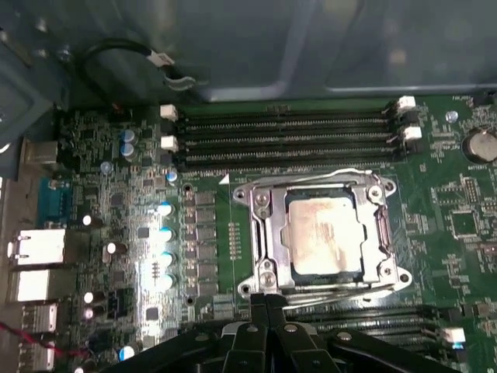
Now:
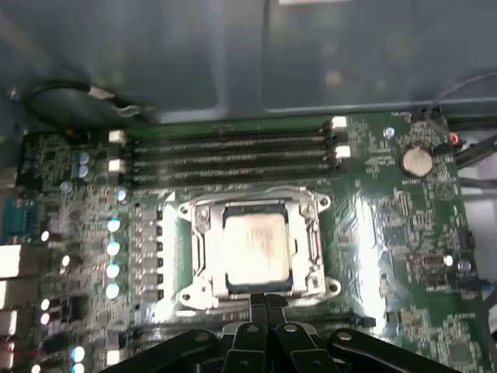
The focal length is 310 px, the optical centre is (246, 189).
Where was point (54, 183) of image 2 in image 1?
[93, 163]
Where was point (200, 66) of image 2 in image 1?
[280, 29]
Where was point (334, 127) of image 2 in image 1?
[401, 106]
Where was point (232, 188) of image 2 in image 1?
[291, 171]
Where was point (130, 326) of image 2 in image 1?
[182, 323]
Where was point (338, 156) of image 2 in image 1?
[407, 137]
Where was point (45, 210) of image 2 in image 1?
[82, 193]
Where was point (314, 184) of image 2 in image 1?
[378, 168]
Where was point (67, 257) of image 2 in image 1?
[112, 244]
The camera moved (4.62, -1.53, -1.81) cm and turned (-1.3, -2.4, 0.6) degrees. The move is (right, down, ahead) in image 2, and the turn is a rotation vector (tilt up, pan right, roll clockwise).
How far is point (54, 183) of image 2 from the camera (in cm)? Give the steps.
In image 1: (93, 163)
Lens distortion: small
Corrected for the turn = (93, 163) rotated by (1.3, 2.4, -0.6) degrees = (108, 158)
Disparity in x = 108 - 54 = 54 px
Pixels from centre = 108 - 246 = -138 px
Depth = (focal length * move right - pixels from centre * move ahead) / disparity = (310 * 4.62 - (-138) * (-1.81)) / 54 = (1432.2 - 249.78) / 54 = 1182.42 / 54 = 21.9 cm
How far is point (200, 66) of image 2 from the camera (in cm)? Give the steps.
In image 1: (280, 29)
Lens distortion: small
Corrected for the turn = (280, 29) rotated by (1.3, 2.4, -0.6) degrees = (292, 19)
Disparity in x = 292 - 200 = 92 px
Pixels from centre = 292 - 246 = 46 px
Depth = (focal length * move right - pixels from centre * move ahead) / disparity = (310 * 4.62 - 46 * (-1.81)) / 92 = (1432.2 - (-83.26)) / 92 = 1515.46 / 92 = 16.5 cm
